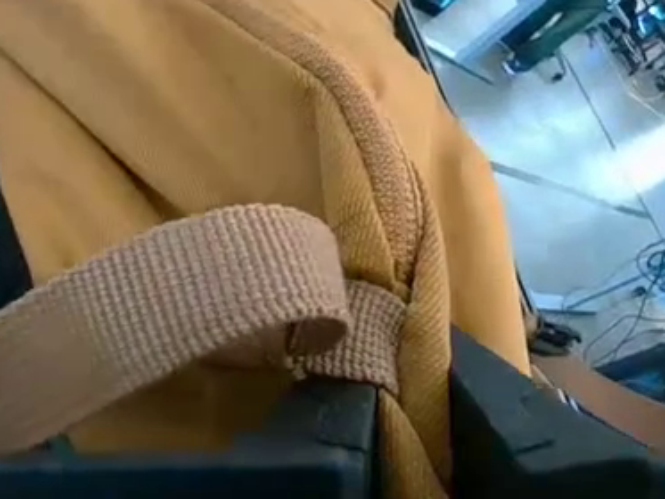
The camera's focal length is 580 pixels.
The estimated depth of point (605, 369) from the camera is 7.8 feet.
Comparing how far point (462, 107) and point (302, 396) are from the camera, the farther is point (462, 107).
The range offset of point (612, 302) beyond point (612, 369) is 1.4 feet.
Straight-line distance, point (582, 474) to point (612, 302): 10.0 feet.
